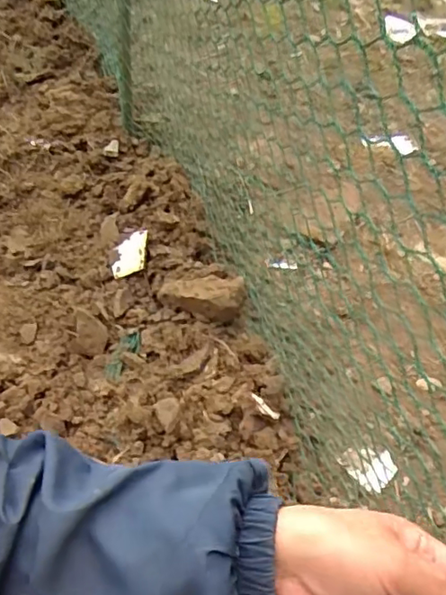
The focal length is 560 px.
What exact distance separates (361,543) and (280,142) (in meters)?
0.935

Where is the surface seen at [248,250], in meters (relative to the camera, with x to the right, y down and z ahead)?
(0.041, -0.079, 0.963)

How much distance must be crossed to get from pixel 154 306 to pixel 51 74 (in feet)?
2.232

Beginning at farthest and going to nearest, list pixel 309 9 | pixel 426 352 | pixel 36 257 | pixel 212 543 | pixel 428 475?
1. pixel 309 9
2. pixel 36 257
3. pixel 426 352
4. pixel 428 475
5. pixel 212 543

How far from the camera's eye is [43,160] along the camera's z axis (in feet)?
3.458

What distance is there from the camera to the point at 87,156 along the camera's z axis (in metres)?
1.035

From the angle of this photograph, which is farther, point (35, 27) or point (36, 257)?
point (35, 27)

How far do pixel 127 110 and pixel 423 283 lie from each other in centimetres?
61.8

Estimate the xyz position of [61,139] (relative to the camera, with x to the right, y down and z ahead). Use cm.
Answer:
(-31.7, -31.1, 107.3)

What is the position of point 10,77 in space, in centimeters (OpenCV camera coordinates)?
(-48.1, -49.6, 122.4)

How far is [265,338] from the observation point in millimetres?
851

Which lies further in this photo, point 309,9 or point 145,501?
point 309,9

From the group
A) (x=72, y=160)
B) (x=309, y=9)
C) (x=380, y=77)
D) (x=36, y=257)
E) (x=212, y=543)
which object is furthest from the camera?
(x=309, y=9)

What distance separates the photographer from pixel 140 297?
873 mm

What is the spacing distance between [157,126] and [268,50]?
39.2 centimetres

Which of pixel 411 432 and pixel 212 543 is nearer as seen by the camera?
pixel 212 543

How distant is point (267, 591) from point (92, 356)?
57.3cm

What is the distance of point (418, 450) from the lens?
765 mm

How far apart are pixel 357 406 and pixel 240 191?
45.7 centimetres

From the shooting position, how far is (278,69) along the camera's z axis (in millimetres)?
1331

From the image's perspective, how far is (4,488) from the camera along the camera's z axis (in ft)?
1.049

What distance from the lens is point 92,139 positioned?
1062 millimetres

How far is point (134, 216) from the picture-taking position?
0.930 meters
